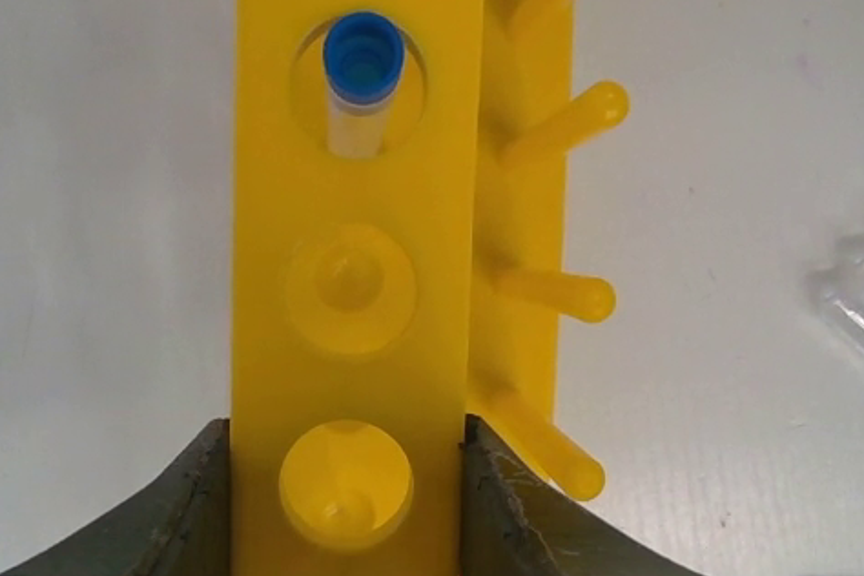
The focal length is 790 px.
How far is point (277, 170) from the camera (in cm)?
11.6
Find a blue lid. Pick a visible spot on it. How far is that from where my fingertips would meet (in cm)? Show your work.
Where the fingertips would meet: pixel (349, 433), depth ~ 14.9 cm
Blue lid: pixel (361, 50), depth ~ 10.7 cm
Ahead = object depth - fingertip depth = 10.7 - 14.9 = -4.2 cm
Right of the fingertips ~ 0.2 cm
Down from the fingertips ~ -5.7 cm
Total distance = sqrt(ahead**2 + right**2 + down**2) = sqrt((-4.2)**2 + 0.2**2 + (-5.7)**2) = 7.1 cm
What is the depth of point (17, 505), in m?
0.221
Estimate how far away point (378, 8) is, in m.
0.114
